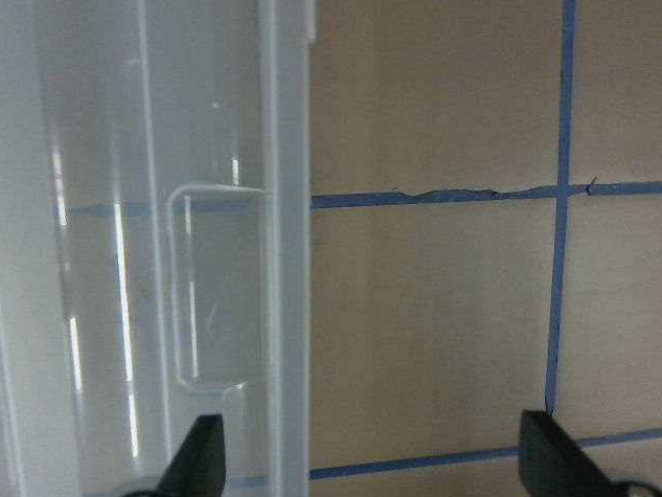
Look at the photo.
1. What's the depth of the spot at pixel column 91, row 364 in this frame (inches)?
In camera coordinates, the spot at pixel column 91, row 364 has a depth of 15.1 inches.
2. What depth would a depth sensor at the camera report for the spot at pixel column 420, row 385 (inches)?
Looking through the camera, the spot at pixel column 420, row 385 is about 16.7 inches away.
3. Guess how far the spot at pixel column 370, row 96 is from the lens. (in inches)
Relative to the camera, the spot at pixel column 370, row 96 sits at a depth of 14.6 inches.
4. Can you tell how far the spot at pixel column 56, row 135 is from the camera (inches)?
The spot at pixel column 56, row 135 appears at a camera distance of 13.7 inches.
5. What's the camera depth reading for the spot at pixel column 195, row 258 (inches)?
In camera coordinates, the spot at pixel column 195, row 258 has a depth of 14.9 inches.
